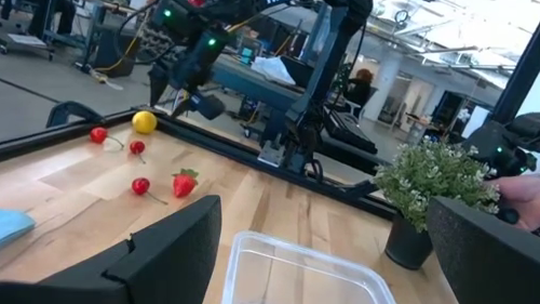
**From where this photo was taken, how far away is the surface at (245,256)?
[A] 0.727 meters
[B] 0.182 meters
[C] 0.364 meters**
[C] 0.364 meters

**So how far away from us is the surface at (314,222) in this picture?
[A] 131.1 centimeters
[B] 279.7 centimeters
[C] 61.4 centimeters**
[C] 61.4 centimeters

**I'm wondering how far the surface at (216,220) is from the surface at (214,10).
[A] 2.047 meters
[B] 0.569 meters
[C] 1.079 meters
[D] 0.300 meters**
[B] 0.569 meters

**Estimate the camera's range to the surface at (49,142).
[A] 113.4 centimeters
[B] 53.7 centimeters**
[B] 53.7 centimeters

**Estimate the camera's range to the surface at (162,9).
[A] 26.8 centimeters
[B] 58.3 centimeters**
[B] 58.3 centimeters

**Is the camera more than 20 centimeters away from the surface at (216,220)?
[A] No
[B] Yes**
[A] No

